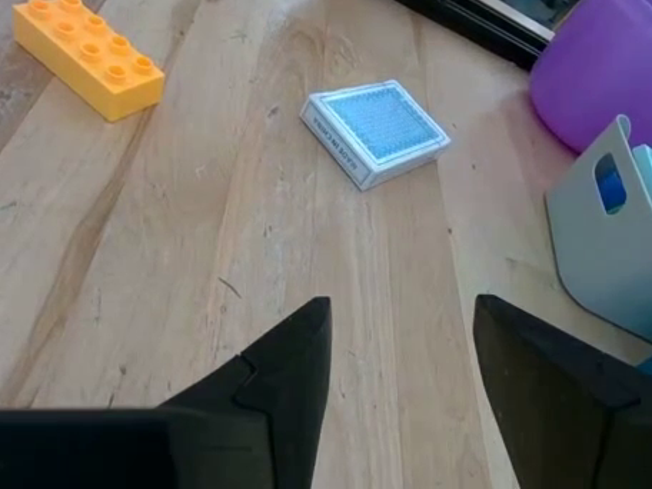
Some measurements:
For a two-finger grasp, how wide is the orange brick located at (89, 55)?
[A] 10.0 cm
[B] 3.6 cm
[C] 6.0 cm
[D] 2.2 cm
B

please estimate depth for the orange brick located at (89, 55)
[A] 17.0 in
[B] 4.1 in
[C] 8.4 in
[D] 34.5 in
C

